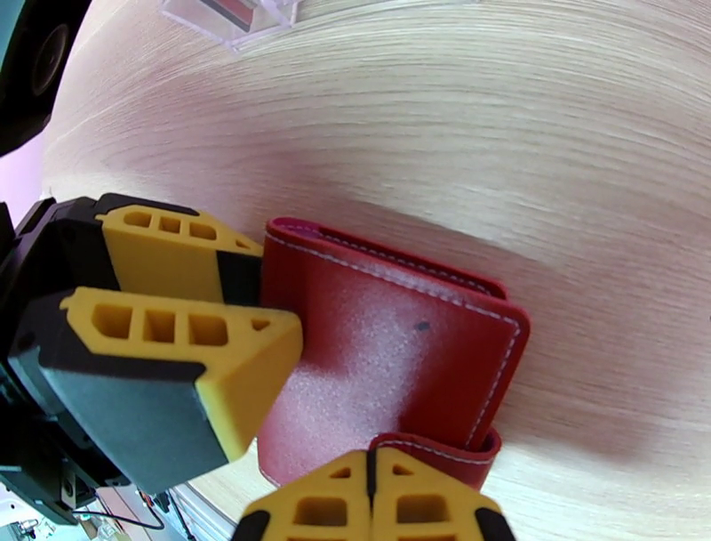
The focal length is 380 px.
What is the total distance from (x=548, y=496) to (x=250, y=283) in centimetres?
12.1

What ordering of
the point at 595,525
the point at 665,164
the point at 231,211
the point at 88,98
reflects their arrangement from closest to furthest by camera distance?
1. the point at 665,164
2. the point at 595,525
3. the point at 231,211
4. the point at 88,98

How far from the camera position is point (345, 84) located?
0.098 meters

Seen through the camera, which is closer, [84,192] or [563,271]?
[563,271]

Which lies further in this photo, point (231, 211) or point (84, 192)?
point (84, 192)

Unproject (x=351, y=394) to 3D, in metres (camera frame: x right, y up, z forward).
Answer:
(-0.004, -0.032, 0.100)

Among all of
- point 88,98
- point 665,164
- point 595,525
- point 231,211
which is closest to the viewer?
point 665,164

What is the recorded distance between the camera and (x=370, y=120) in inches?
3.81

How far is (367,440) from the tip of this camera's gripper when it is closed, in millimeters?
12

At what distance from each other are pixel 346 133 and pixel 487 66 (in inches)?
1.75

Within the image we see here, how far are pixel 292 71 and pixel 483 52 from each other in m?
0.061

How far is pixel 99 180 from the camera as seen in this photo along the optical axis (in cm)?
20.6

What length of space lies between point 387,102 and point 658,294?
8.6 centimetres

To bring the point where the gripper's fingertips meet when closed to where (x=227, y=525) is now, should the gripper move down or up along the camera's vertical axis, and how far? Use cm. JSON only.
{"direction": "down", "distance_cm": 14.2}

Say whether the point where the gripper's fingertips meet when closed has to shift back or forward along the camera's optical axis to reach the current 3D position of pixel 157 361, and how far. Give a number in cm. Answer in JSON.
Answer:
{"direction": "back", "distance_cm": 2.5}

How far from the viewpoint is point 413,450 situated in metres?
0.089

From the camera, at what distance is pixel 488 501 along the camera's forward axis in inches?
2.44

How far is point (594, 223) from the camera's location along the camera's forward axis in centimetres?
7.4

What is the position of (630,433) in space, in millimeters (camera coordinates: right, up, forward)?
(74, -43, 76)

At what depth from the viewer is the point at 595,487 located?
84 mm

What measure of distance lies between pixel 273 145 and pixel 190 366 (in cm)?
7.8

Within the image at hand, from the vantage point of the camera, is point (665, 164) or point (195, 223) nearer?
point (665, 164)

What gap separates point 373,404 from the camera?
0.320 ft

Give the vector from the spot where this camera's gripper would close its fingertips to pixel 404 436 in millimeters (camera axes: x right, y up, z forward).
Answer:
(8, 8, 1)

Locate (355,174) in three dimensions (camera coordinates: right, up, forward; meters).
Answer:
(-0.003, 0.029, 0.103)

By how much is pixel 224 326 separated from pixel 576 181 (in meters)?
0.089

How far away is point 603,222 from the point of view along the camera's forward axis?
73 mm
